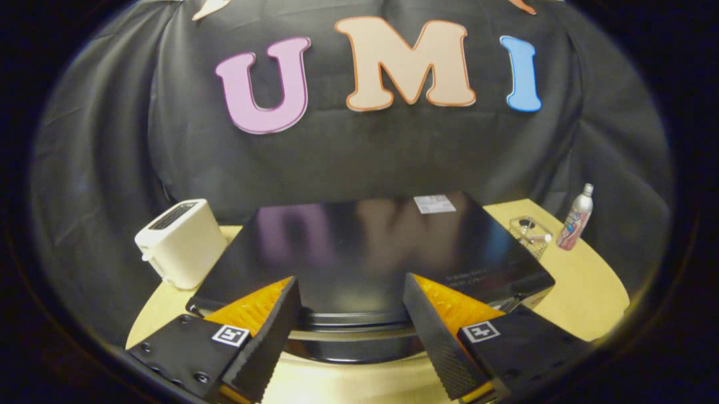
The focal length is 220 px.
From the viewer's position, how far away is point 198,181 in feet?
2.00

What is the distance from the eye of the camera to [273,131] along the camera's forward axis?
0.54 m

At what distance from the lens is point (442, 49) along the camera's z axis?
40.5 centimetres

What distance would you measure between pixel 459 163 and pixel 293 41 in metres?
0.61

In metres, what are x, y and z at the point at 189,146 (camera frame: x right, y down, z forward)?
(-0.568, -0.208, 0.548)

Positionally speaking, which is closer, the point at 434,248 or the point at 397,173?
the point at 434,248

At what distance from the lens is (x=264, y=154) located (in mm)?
574

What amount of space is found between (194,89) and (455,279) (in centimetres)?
83.3

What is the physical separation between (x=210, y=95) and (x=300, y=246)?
2.075 ft

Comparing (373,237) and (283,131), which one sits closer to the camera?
(373,237)

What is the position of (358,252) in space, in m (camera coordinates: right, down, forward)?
(-0.001, 0.056, 0.206)

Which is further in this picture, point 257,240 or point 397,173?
point 397,173

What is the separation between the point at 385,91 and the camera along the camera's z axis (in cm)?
47.7

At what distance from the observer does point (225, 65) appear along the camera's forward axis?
0.43 m

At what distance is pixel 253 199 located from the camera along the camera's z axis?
645 mm

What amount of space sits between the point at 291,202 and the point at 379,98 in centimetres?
42.5

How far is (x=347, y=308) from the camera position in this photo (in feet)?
0.48

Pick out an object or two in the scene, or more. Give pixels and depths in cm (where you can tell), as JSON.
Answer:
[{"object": "pale round wooden table", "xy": [586, 294]}, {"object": "glossy black toaster oven", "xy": [365, 247], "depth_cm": 21.2}, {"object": "white plastic slot toaster", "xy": [181, 242], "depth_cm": 33.3}, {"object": "small clear glass dish", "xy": [529, 234]}, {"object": "silver spray bottle", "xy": [576, 217]}]
